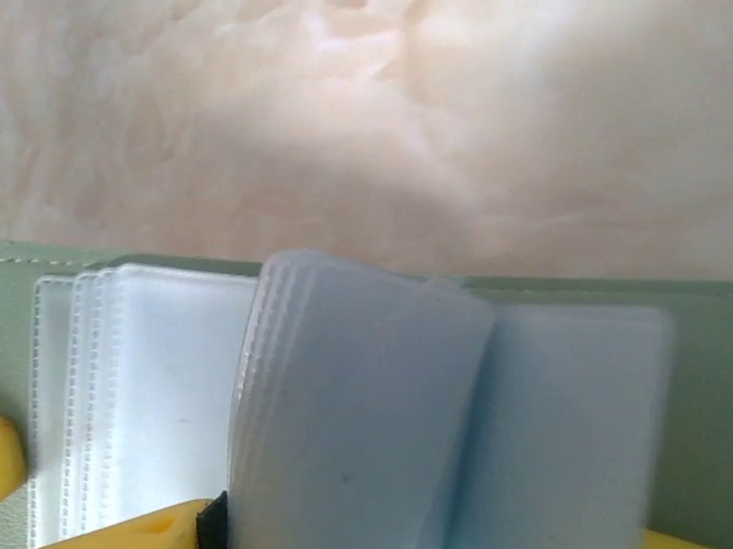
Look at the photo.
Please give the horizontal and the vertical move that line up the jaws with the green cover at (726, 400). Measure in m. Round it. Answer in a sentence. The lateral and vertical move bringing the gripper in line with the green cover at (726, 400) is 0.05 meters right and 0.03 meters up.
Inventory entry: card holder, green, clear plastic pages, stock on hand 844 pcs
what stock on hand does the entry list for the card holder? The entry lists 844 pcs on hand.
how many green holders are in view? just one
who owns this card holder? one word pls Unknown
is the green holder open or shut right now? open
